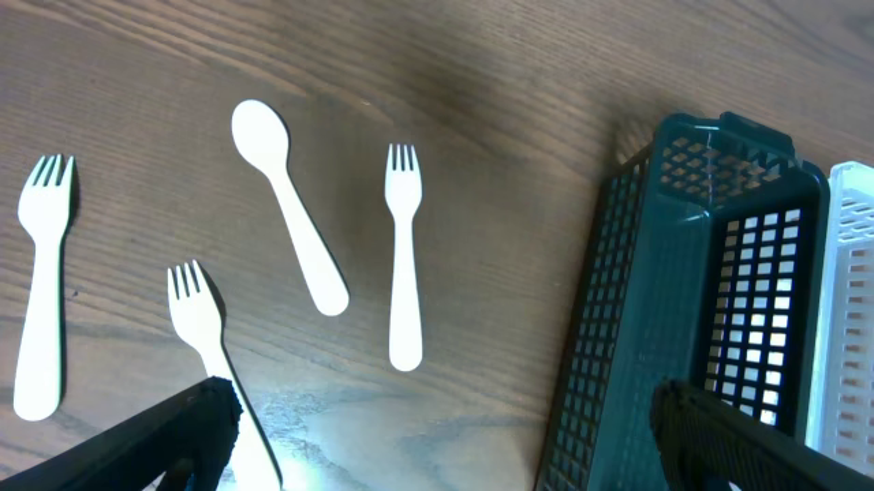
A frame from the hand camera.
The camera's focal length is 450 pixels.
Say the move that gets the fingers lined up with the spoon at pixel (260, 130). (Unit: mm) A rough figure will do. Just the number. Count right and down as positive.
-125, -10
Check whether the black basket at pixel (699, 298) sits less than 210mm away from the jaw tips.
No.
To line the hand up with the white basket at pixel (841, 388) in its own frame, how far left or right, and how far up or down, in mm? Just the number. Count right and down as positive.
319, 183
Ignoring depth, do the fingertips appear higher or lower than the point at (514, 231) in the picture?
Lower.
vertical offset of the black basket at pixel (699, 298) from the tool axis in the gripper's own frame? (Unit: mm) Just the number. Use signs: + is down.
118
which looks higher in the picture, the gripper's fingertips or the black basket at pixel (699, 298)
The black basket at pixel (699, 298).
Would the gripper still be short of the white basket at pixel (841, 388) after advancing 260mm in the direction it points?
No.
